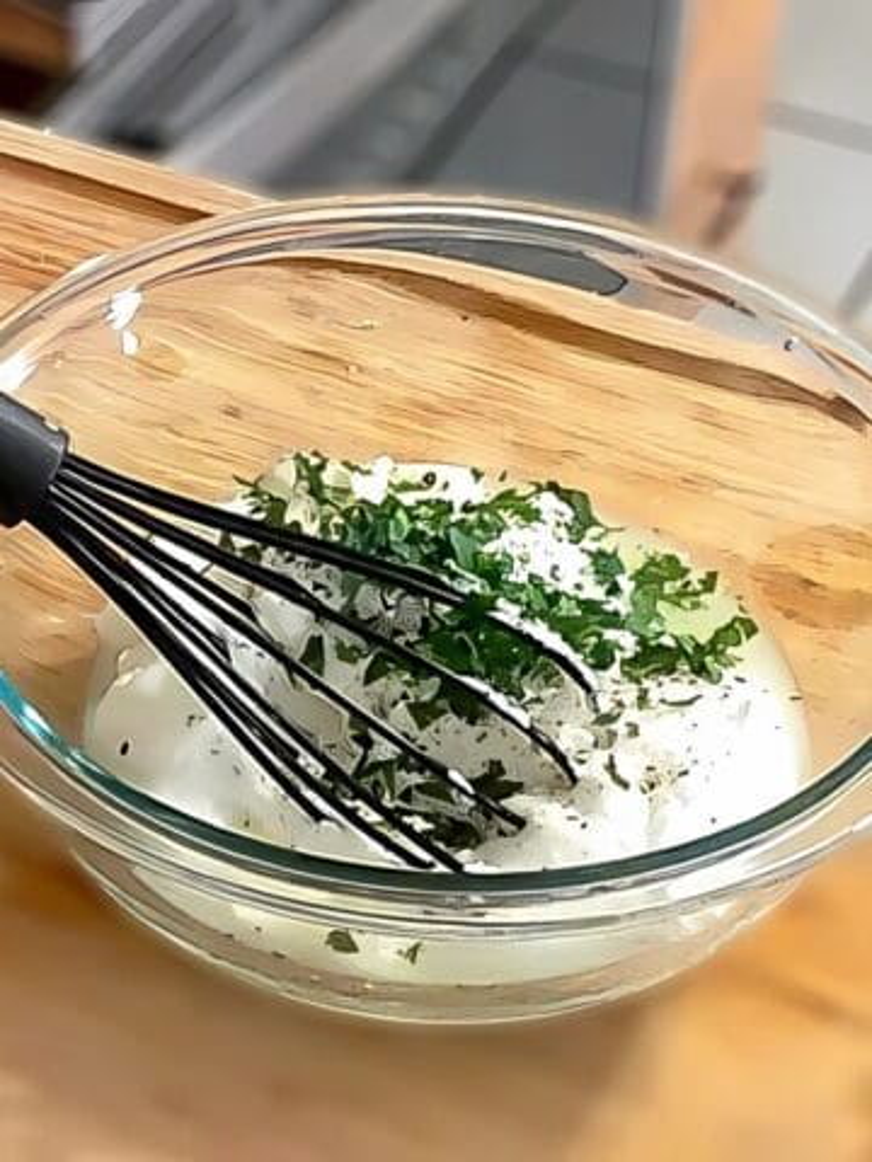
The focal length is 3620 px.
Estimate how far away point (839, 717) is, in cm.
75.4
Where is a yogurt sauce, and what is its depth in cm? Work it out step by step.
Location: (614, 746)
Edges: (95, 679), (802, 717)
Apparent size = sqrt((802 - 95)**2 + (717 - 679)**2) = 708 px
Real size ~ 14.0 cm
Depth = focal length * real size / apparent size = 3620 * 14.0 / 708 = 71.6 cm
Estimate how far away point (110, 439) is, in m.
0.814
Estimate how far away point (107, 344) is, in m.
0.811
